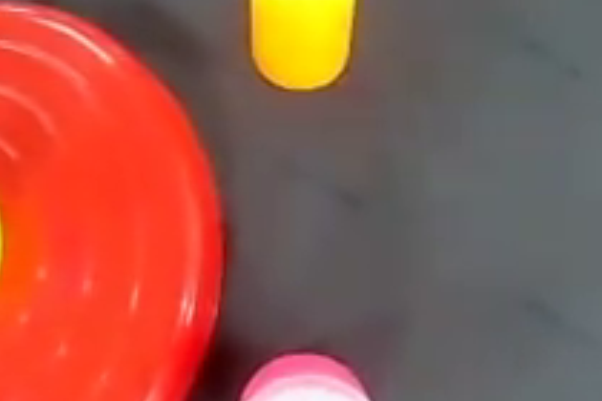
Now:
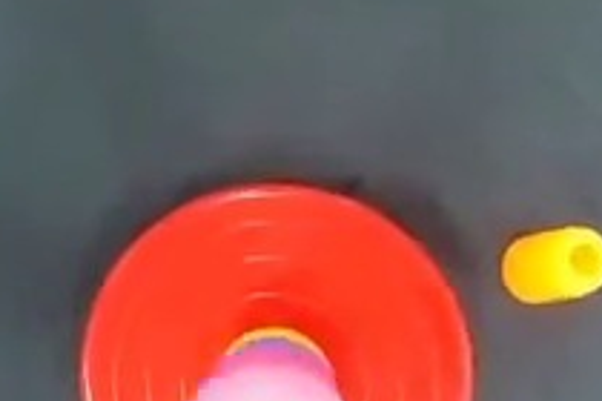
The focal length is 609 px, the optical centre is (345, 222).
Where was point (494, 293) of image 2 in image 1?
[246, 82]
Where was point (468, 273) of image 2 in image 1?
[210, 66]
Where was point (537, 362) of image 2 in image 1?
[325, 166]
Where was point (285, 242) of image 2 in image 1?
out of view
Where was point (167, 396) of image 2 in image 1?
out of view
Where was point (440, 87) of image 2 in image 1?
out of view
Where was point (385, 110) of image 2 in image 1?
out of view
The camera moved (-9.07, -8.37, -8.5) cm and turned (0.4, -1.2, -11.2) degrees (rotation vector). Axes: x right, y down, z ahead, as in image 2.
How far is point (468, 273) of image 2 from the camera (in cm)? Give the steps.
In image 1: (210, 66)
Lens distortion: too large to triangulate
Depth ≈ 27.8 cm
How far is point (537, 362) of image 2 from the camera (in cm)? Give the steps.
In image 1: (325, 166)
Lens distortion: too large to triangulate
Depth ≈ 27.5 cm
